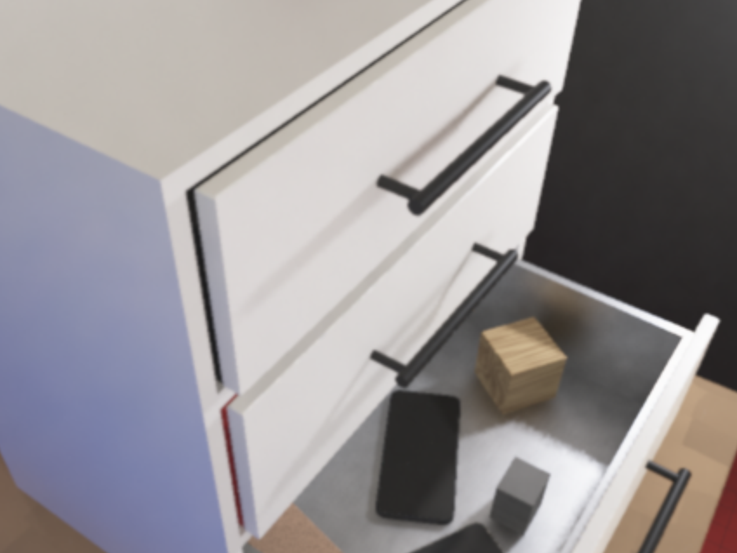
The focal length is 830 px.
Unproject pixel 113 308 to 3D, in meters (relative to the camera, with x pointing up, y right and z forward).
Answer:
(-0.017, -0.131, 0.427)

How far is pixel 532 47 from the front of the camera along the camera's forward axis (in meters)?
0.60

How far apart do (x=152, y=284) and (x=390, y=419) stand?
0.43 metres

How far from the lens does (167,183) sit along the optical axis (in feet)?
1.12

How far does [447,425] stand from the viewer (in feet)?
2.56

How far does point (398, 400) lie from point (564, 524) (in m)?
0.19

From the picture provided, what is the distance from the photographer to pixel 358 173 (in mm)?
453

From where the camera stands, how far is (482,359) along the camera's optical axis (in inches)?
32.15

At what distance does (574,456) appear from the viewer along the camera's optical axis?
768 millimetres

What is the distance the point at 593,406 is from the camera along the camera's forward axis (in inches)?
32.05

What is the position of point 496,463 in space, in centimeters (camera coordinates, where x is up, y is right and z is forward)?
(-17.2, 11.8, 76.0)

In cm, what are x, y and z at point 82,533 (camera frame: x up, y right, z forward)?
(-22.2, -24.7, 70.7)

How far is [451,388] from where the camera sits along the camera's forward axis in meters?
0.83

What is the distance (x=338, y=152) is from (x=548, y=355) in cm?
42.5

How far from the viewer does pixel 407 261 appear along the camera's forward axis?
0.56 m
